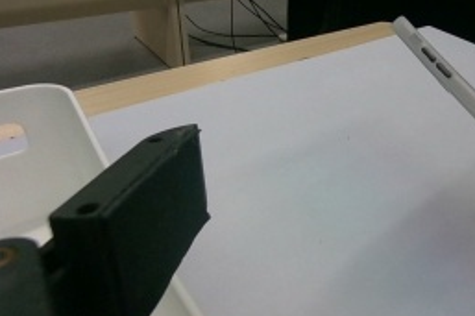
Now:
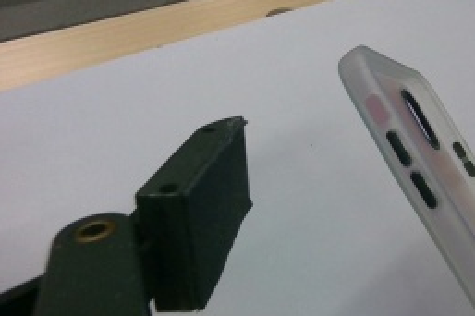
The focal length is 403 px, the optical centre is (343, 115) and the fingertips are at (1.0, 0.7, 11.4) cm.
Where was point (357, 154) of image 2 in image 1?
[386, 141]
